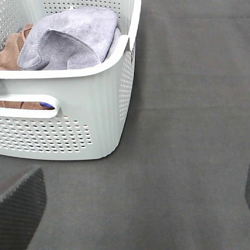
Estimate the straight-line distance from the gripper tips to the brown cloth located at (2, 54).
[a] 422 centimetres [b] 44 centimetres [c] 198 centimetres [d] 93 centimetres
b
